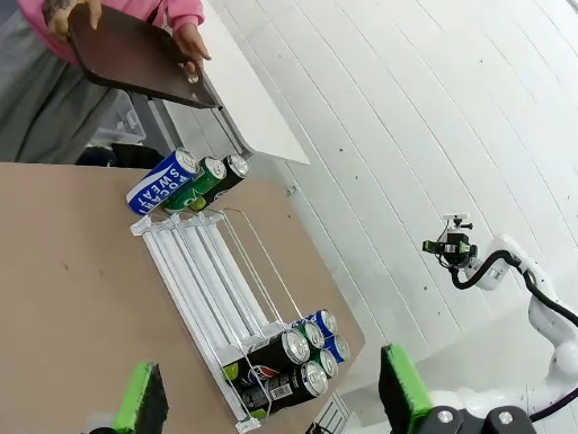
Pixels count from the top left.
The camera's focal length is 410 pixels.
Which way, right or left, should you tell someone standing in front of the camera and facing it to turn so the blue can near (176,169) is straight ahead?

right

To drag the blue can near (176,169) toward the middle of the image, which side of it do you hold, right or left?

right

